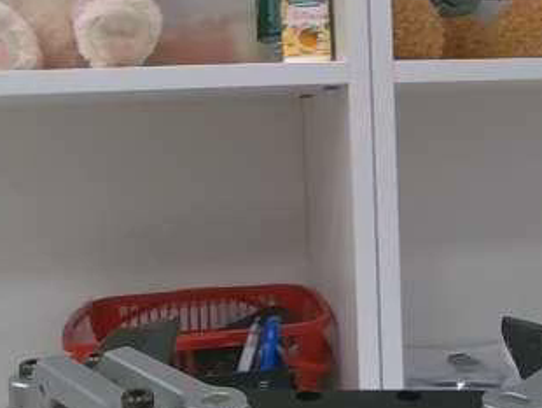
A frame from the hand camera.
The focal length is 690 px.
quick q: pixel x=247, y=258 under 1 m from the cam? Yes
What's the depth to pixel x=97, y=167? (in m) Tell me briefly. The estimated depth of pixel x=97, y=167 from the camera is 0.765 m.
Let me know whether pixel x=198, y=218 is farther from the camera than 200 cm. No
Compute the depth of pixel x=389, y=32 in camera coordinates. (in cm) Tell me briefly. Measured from the camera, pixel x=389, y=32 is 54.7 cm away.
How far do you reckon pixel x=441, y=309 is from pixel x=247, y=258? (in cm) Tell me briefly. Pixel x=247, y=258 lies at a distance from pixel x=441, y=309 of about 24.6 cm.
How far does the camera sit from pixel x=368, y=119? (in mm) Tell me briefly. The z-distance from the camera to pixel x=368, y=119 is 553 mm.
